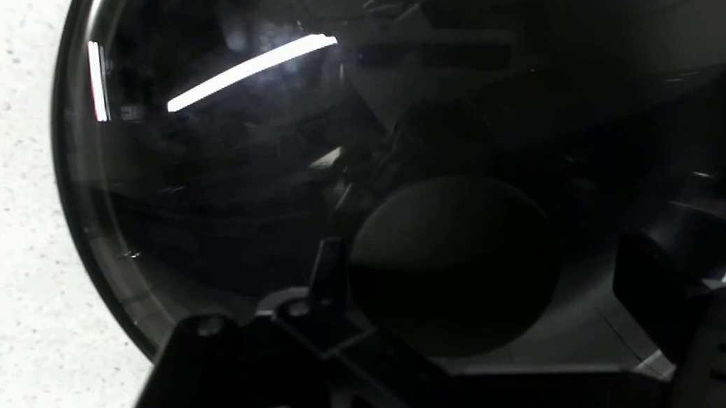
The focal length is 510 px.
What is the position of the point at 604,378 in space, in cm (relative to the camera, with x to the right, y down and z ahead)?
(4.2, 3.1, 8.8)

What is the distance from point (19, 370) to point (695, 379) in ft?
1.159

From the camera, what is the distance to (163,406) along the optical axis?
0.282 feet

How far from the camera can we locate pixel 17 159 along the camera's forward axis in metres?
0.261

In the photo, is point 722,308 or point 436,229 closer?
point 722,308

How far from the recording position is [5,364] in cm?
31.2

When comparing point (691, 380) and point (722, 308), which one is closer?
point (691, 380)

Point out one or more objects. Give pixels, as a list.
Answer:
- lid (417, 113)

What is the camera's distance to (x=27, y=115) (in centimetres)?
25.2

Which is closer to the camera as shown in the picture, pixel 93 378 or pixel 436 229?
pixel 436 229

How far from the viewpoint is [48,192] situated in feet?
0.878

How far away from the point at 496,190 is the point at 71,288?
25.3 cm

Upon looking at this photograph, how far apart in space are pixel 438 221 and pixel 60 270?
0.776ft

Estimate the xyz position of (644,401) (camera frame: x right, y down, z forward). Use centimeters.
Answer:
(4.6, 3.3, 8.3)

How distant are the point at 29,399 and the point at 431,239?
12.05 inches

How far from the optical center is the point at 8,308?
297 mm

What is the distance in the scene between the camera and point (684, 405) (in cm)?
7.5

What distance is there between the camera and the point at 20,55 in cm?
24.1
